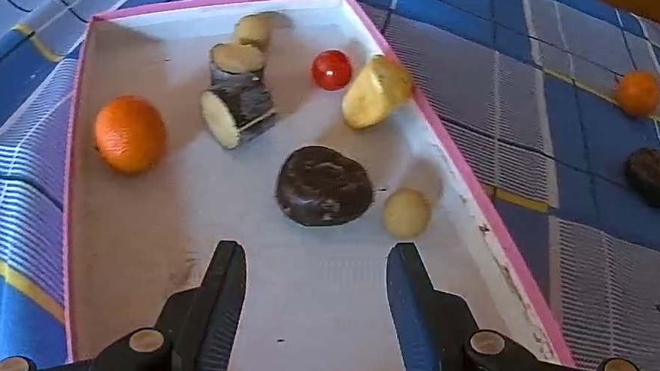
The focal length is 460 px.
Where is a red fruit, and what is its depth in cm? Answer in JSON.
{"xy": [331, 66], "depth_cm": 27.9}
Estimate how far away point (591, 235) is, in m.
0.24
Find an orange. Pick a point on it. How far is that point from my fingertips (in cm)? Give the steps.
Where the fingertips would meet: at (312, 252), depth ≈ 13.1 cm
Orange: at (129, 127), depth ≈ 20.9 cm
Ahead = object depth - fingertip depth = 20.9 - 13.1 = 7.8 cm
Right of the fingertips ≈ -8.9 cm
Down from the fingertips ≈ -3.8 cm
Straight-line distance = √(ahead² + right² + down²) = √(7.8² + (-8.9)² + (-3.8)²) = 12.4 cm
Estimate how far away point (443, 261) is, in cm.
21.4
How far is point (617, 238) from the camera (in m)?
0.24
